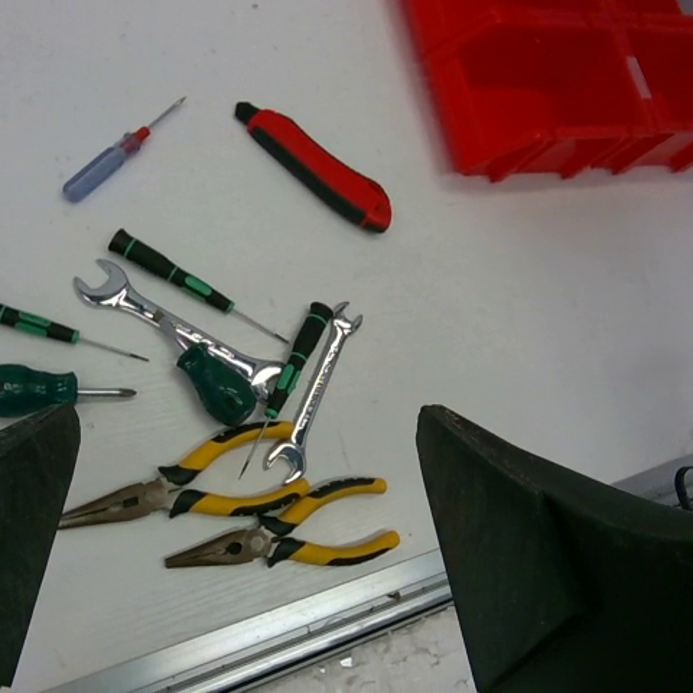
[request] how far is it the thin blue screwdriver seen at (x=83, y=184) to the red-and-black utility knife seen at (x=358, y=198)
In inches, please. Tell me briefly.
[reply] My estimate is 8.4 in.
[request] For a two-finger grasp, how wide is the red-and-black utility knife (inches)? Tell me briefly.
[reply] Around 1.3 in across.
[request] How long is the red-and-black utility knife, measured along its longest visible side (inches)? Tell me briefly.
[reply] I'd guess 6.3 in.
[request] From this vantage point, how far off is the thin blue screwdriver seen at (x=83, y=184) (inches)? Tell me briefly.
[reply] 16.0 in, roughly.
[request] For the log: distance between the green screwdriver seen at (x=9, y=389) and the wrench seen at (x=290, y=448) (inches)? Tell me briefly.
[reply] About 7.4 in, straight-line.
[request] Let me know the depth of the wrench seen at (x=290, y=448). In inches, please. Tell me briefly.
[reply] Roughly 15.8 in.
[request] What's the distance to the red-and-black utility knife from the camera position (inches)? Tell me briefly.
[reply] I'd estimate 17.9 in.
